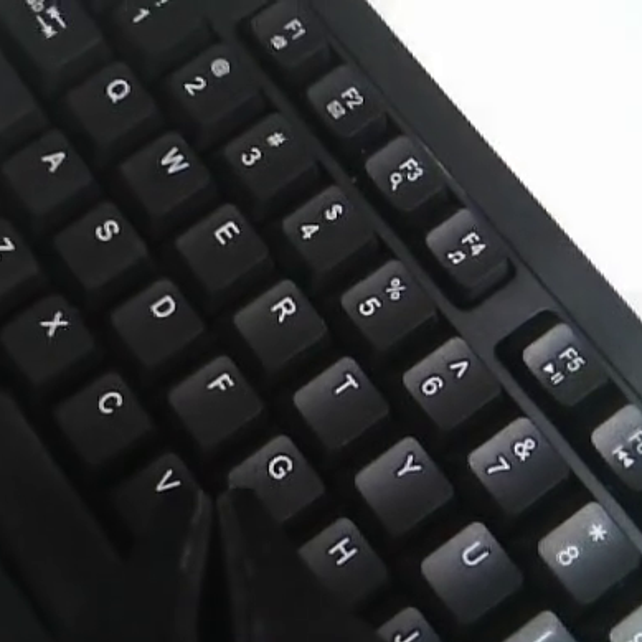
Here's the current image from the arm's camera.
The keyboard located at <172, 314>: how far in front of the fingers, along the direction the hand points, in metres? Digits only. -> 0.05
